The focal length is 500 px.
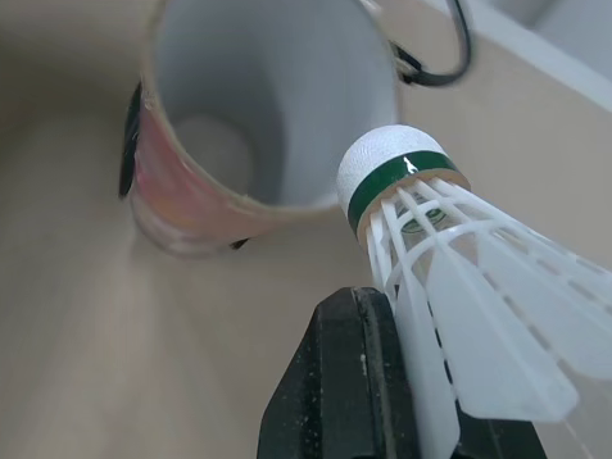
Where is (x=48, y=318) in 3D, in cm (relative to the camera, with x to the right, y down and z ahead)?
(-9.6, 3.3, 18.8)

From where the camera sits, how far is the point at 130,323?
0.661 feet

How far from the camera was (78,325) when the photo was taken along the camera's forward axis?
0.629 feet

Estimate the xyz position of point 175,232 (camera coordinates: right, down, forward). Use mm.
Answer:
(-54, 2, 212)

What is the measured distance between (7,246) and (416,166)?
0.171 metres

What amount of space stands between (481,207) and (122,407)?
15.3 centimetres

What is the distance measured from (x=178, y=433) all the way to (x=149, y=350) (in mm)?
35

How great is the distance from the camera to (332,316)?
72mm

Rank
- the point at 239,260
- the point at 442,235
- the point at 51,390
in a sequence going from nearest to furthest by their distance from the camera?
the point at 442,235 → the point at 51,390 → the point at 239,260

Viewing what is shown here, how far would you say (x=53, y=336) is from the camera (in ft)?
0.608

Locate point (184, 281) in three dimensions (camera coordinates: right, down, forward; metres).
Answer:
(-0.053, 0.023, 0.223)

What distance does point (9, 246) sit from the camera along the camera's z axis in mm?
197

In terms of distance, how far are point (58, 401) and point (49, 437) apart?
0.040 feet

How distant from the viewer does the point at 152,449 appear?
178 mm

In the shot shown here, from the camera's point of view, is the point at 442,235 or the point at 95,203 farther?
the point at 95,203

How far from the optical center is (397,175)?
0.305 ft

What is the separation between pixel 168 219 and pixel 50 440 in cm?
8.6

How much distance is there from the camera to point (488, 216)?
84mm

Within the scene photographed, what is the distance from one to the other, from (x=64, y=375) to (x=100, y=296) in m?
0.034

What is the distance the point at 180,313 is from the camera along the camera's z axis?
0.214 m

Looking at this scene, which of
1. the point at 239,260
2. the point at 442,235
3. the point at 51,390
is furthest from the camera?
the point at 239,260
